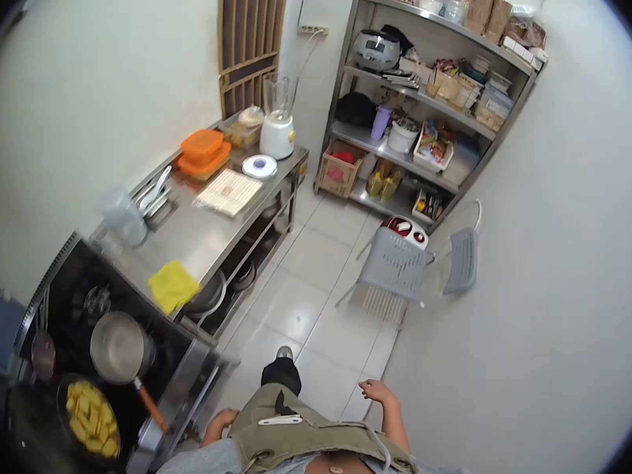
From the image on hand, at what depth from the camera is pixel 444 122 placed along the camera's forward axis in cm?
128.2

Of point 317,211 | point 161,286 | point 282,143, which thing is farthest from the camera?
point 317,211

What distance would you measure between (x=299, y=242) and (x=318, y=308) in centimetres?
50.2

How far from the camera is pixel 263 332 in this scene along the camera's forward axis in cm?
133.7

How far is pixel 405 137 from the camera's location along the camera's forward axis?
54.07 inches

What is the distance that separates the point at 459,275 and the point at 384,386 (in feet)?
2.17

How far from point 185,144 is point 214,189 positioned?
266 mm

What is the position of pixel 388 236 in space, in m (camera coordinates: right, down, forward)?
(0.413, -0.003, 1.348)

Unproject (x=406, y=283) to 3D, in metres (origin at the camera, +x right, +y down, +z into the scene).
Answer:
(0.472, 0.244, 1.184)

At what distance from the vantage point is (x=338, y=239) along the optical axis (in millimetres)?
1776

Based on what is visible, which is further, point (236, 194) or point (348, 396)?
point (348, 396)

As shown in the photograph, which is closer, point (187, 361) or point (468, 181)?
point (187, 361)

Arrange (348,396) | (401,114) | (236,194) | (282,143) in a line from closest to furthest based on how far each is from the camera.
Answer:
(236,194)
(282,143)
(348,396)
(401,114)

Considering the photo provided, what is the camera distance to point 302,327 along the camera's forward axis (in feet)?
4.64

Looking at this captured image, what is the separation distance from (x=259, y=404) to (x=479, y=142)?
1823 millimetres

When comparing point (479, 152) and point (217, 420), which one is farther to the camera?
point (479, 152)

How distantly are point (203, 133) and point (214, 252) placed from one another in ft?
1.73

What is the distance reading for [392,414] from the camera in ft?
1.43

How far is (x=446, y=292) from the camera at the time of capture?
967mm

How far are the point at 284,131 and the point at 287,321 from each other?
1.08m

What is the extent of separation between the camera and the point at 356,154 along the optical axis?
166.4cm

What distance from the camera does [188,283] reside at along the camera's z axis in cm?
67.2

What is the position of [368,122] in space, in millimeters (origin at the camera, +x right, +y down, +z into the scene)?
(507, -1108, 2113)
